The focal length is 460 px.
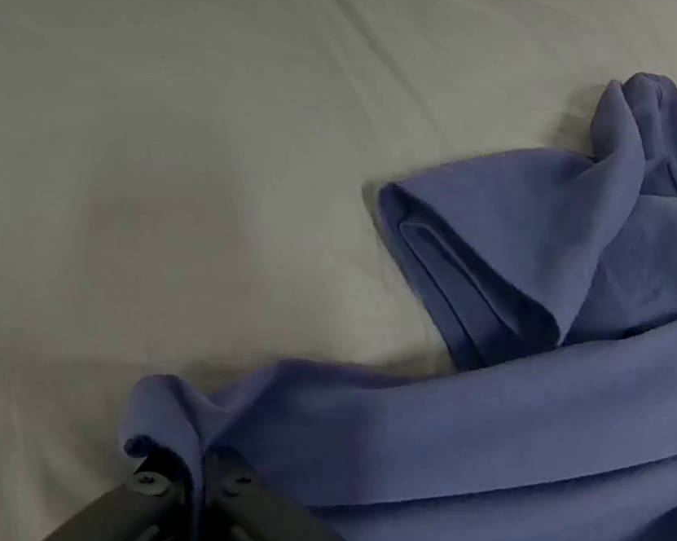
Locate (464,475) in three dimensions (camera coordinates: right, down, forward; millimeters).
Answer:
(43, 64, 139)

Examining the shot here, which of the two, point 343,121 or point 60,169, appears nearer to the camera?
point 60,169

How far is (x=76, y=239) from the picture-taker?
0.384 ft

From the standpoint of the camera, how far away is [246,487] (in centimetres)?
8.7

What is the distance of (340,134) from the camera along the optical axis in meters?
0.161

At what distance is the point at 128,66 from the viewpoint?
0.148 m

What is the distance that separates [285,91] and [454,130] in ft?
0.224

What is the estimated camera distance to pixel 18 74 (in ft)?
0.437

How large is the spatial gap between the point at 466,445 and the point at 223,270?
9.2cm

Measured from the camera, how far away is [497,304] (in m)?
0.158

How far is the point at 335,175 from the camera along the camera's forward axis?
0.499 ft

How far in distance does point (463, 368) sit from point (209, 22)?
0.165m

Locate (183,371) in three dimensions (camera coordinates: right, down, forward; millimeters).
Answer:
(-39, 27, 113)

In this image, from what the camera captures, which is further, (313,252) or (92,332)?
(313,252)

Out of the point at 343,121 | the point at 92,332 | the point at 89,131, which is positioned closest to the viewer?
the point at 92,332

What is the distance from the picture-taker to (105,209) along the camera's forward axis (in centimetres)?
12.3

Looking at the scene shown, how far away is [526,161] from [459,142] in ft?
0.101

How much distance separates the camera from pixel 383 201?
0.500 ft

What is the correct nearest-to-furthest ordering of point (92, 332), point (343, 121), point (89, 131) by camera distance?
point (92, 332)
point (89, 131)
point (343, 121)

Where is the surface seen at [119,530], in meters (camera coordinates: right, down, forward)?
(-0.035, 0.047, 0.067)

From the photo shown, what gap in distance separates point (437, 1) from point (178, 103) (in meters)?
0.163

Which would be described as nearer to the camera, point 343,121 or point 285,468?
point 285,468

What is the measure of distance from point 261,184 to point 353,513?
0.354 feet
